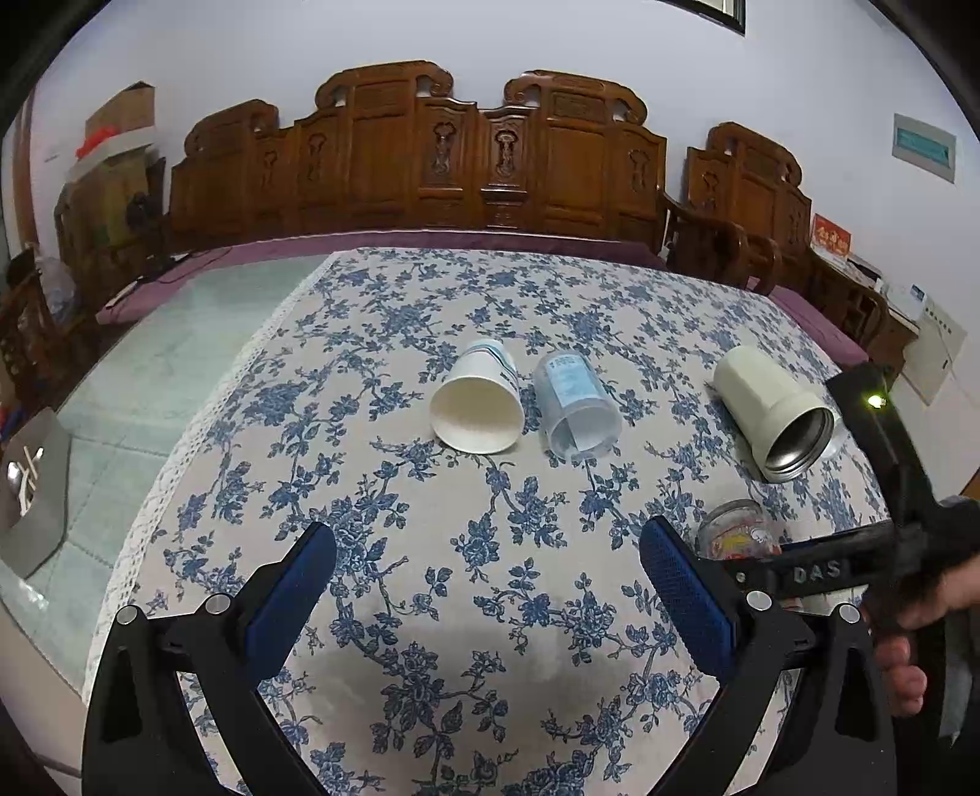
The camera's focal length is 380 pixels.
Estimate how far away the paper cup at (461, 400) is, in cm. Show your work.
Real span ≈ 6.7 cm
Edge pixels: (429, 406), (519, 391)
Span in the image = √((519 - 429)² + (406 - 391)²) = 91 px
Distance = focal length × real span / span in the image = 380 × 6.7 / 91 = 28.0 cm
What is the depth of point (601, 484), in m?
0.278
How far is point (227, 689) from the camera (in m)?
0.041
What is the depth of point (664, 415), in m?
0.346
